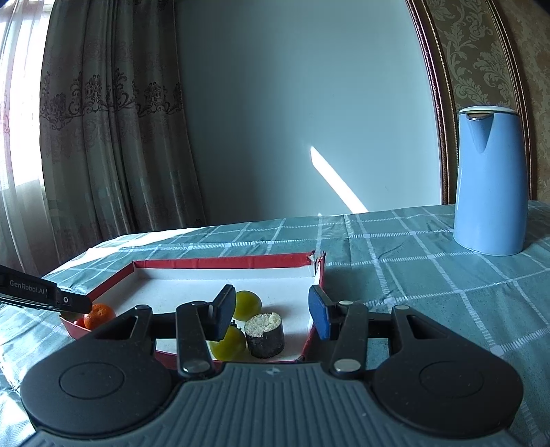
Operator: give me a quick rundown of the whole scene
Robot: A table with a cloth on it has an open box with a red rim, holding a few yellow-green and orange round items plus a dark cylindrical object. A light blue pitcher-like container stands on the right, with curtains and a plain blue-grey wall behind. Black gripper parts show along the bottom, and another black piece pokes in from the left edge.
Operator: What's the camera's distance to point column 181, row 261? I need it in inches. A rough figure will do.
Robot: 15 inches
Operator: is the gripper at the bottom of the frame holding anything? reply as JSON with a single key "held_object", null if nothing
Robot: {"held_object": null}
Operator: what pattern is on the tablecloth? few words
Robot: checked grid of lines
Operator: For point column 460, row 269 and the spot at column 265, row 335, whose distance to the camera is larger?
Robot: Point column 460, row 269
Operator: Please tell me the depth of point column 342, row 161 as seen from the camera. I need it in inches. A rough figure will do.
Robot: 40 inches
